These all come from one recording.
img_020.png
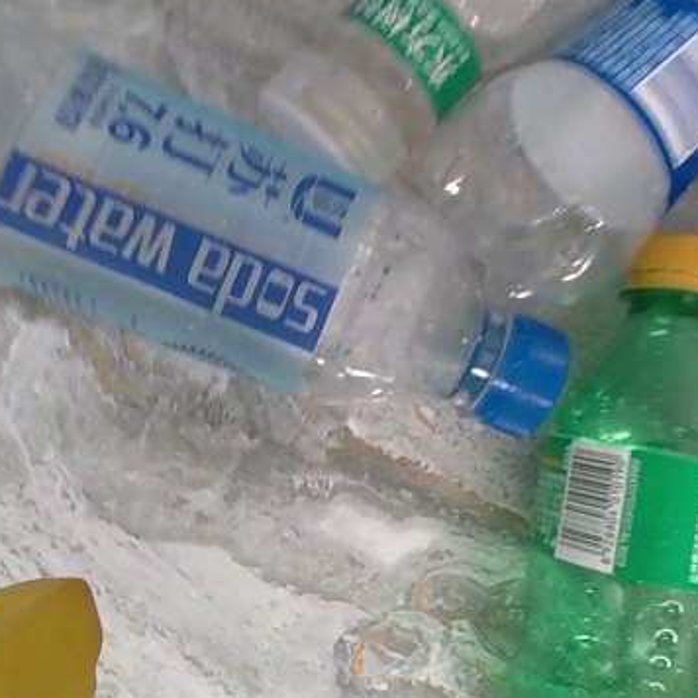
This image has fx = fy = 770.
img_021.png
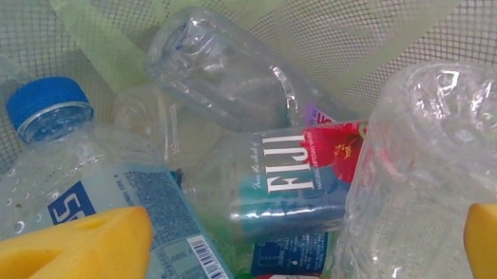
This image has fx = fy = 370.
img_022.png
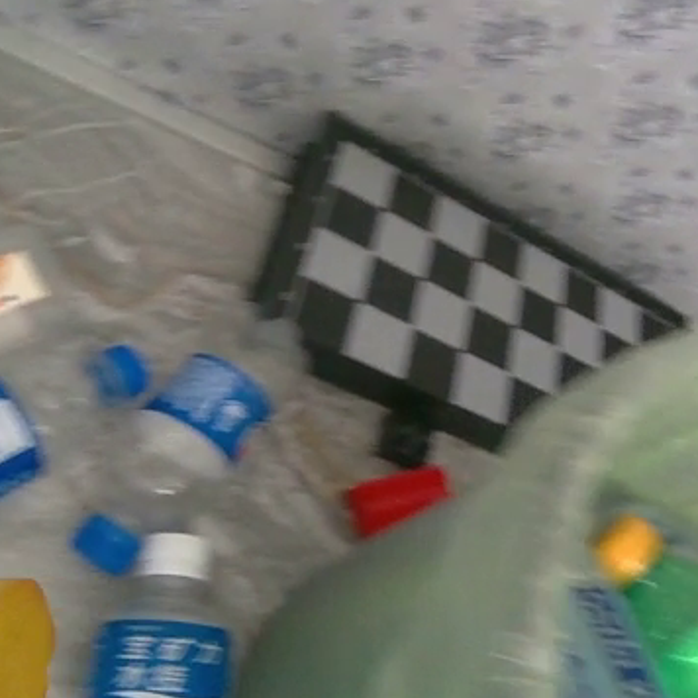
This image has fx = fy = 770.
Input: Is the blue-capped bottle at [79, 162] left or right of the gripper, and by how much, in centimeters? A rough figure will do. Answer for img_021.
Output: 9 cm left.
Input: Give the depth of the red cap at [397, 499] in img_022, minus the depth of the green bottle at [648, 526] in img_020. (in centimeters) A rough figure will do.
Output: 28 cm.
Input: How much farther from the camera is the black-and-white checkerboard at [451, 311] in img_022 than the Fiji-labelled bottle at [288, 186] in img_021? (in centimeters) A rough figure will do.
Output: 33 cm.
